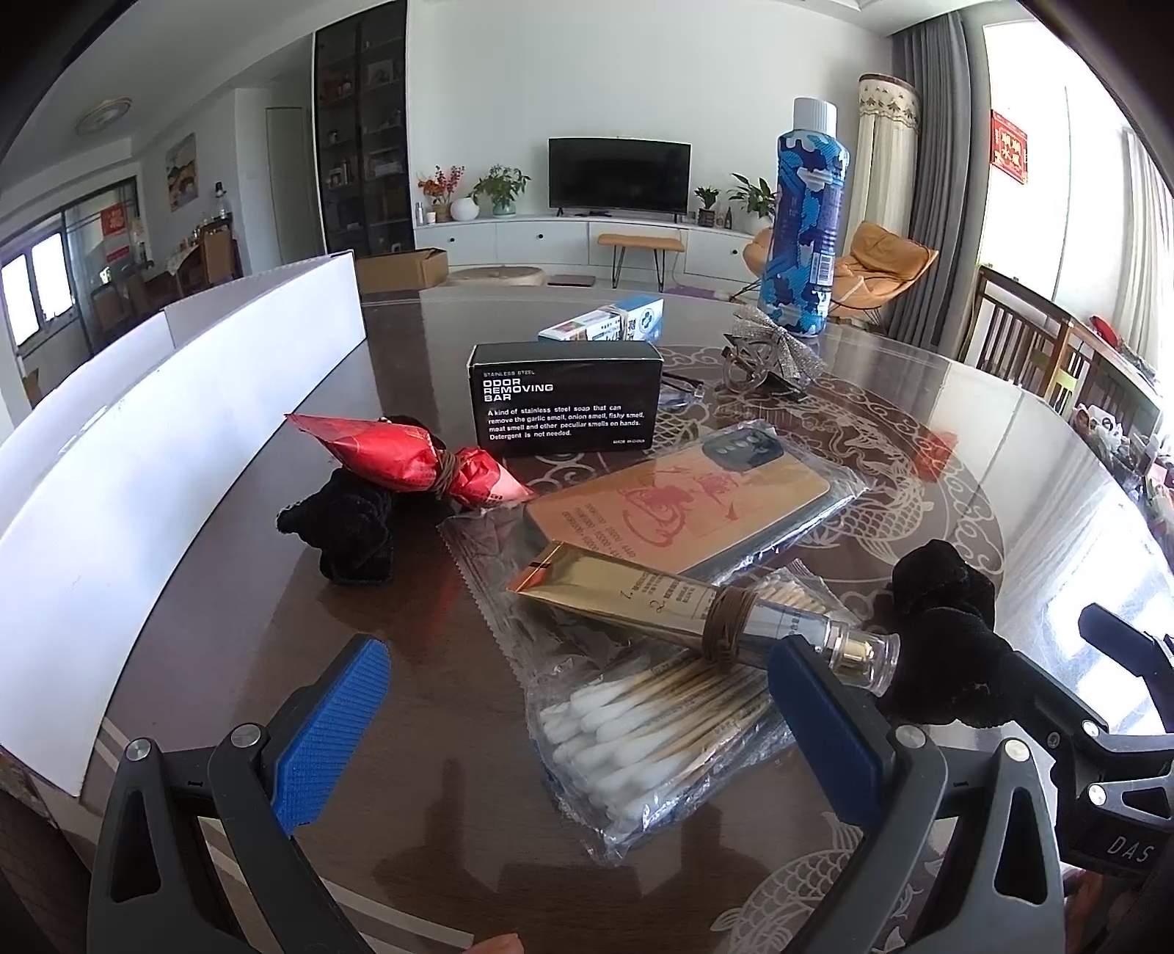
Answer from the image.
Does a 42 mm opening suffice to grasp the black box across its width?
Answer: no
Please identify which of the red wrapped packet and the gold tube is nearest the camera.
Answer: The gold tube, it seems.
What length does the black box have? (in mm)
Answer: Around 104 mm long.
